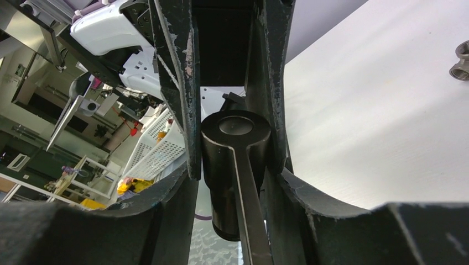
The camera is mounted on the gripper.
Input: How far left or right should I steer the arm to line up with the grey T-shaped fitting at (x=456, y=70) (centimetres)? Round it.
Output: Right: 28 cm.
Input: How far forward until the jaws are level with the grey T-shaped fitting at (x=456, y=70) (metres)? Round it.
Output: About 0.17 m.
